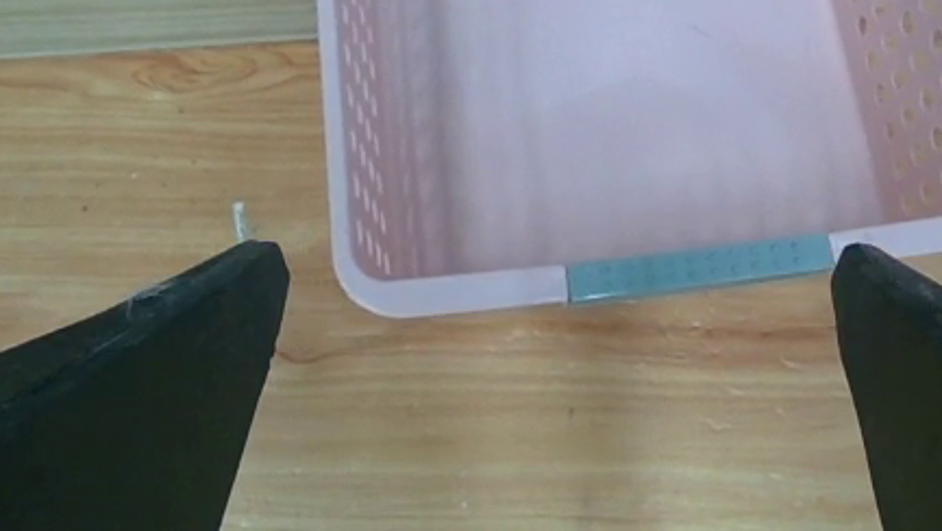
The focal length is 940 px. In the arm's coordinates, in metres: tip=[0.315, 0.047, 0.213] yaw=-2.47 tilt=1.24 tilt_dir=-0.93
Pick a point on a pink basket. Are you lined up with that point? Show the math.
Pink basket: at (658, 70)
Where the gripper would land, going straight down: (534, 407)
Gap right in the picture: about 0.047 m
Gap up in the picture: about 0.133 m
Picture right, in the arm's axes = (cos(yaw), sin(yaw)) = (cos(-2.47), sin(-2.47)) = (-0.783, -0.622)
Picture up, in the arm's axes = (-sin(yaw), cos(yaw)) = (0.622, -0.783)
Move = gap right * picture right + gap up * picture up = 0.047 * (-0.783, -0.622) + 0.133 * (0.622, -0.783) = (0.046, -0.133) m
Target = tip + move = (0.315, 0.047) + (0.046, -0.133) = (0.361, -0.086) m
Distance to move = sqrt(0.046^2 + (-0.133)^2) = 0.141 m
Lined up (within 0.02 m)? 0.141 >= 0.02, so no
